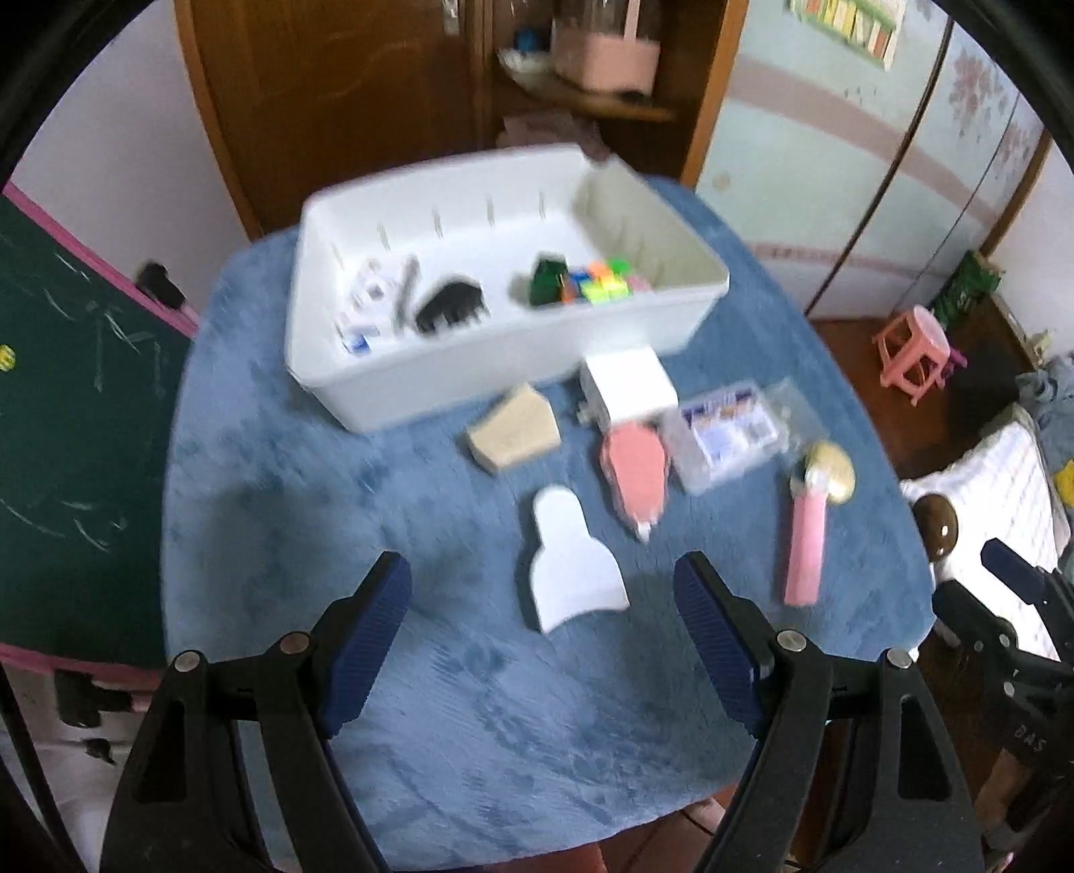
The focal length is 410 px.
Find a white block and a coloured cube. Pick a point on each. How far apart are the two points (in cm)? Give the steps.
White block: at (628, 383), depth ≈ 27.9 cm
Coloured cube: at (593, 287), depth ≈ 28.5 cm
Offset in the image plane ≈ 7.6 cm
Depth offset = 28.5 − 27.9 = 0.6 cm
Total distance = √(offset in the image plane² + depth offset²) = √(7.6² + 0.6²) = 7.6 cm
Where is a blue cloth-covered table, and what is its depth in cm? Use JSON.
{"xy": [403, 706], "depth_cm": 20.3}
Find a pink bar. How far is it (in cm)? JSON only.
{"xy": [806, 544], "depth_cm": 23.9}
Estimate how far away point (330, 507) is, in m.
0.26
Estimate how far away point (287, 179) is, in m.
0.94
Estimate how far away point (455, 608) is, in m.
0.23
